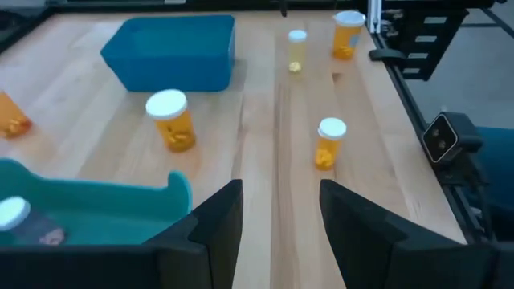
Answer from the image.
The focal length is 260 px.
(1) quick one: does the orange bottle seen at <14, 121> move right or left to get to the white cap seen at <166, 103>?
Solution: right
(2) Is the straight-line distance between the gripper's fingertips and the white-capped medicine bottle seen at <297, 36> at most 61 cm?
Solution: yep
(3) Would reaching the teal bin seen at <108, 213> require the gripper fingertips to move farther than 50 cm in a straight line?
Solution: nope
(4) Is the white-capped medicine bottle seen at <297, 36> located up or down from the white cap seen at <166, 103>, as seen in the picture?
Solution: up
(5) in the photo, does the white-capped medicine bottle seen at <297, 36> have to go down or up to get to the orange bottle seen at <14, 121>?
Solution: down
